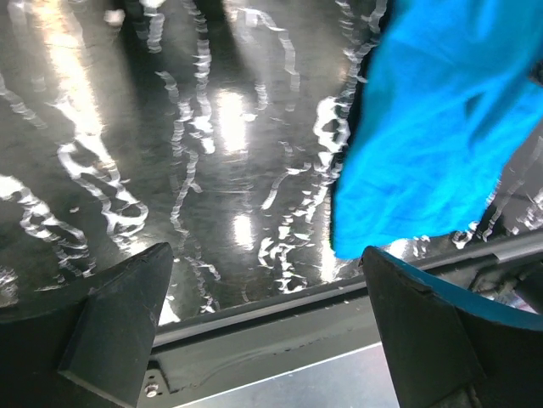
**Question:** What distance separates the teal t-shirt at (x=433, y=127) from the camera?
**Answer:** around 25.3 centimetres

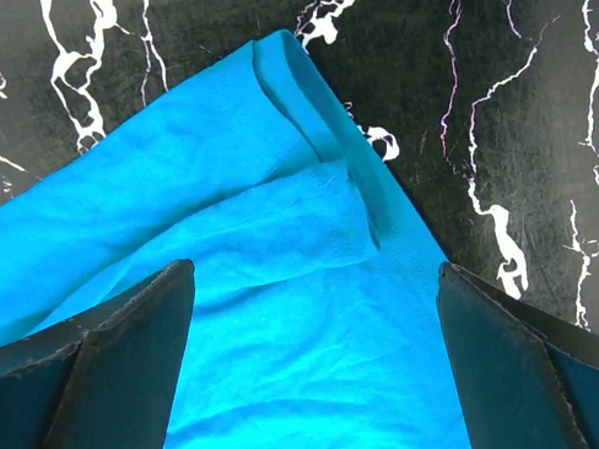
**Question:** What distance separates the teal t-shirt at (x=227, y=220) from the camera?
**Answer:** around 22.4 centimetres

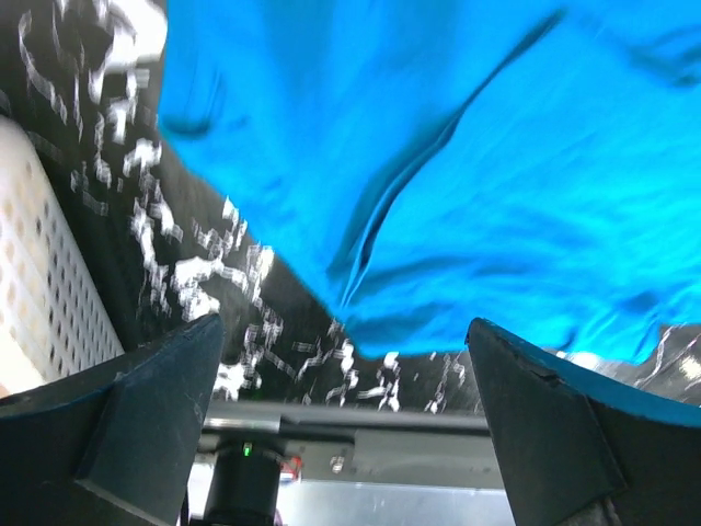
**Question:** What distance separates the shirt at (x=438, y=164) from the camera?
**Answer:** around 20.1 centimetres

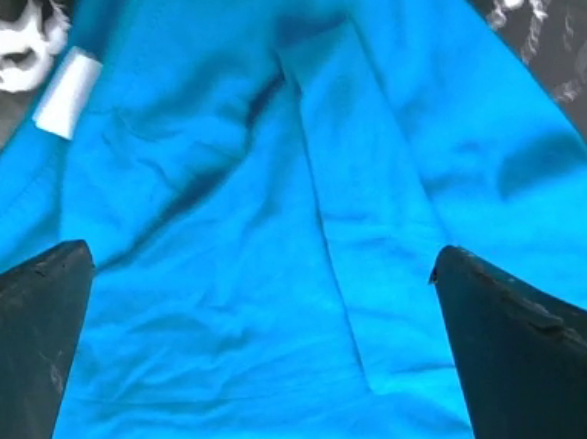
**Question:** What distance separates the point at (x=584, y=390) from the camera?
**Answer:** around 8.2 centimetres

